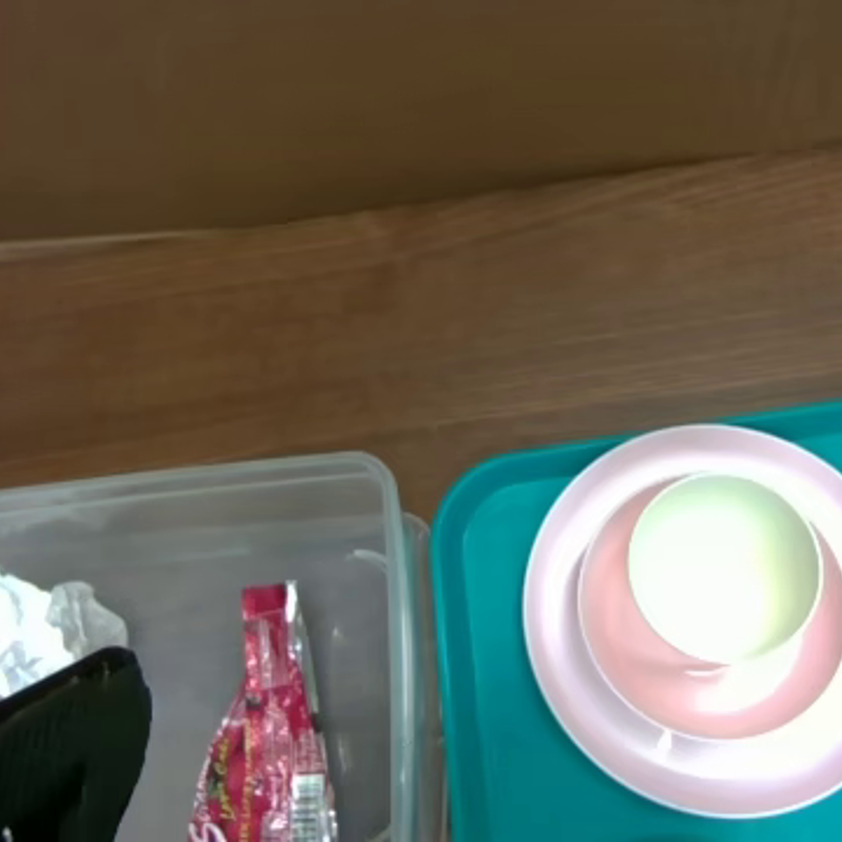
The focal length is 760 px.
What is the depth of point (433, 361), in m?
0.465
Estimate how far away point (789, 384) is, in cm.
43.0
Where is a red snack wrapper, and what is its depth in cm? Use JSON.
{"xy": [265, 798], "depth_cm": 35.7}
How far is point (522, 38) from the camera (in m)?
0.405
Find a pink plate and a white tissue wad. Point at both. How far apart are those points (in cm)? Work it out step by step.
Pink plate: pixel (758, 775), depth: about 34.2 cm
White tissue wad: pixel (31, 630), depth: about 36.0 cm
Difference in the image plane: about 34.7 cm
Depth difference = 36.0 - 34.2 = 1.8 cm
Distance = sqrt(difference in the image plane^2 + depth difference^2) = sqrt(34.7^2 + 1.8^2) = 34.7 cm
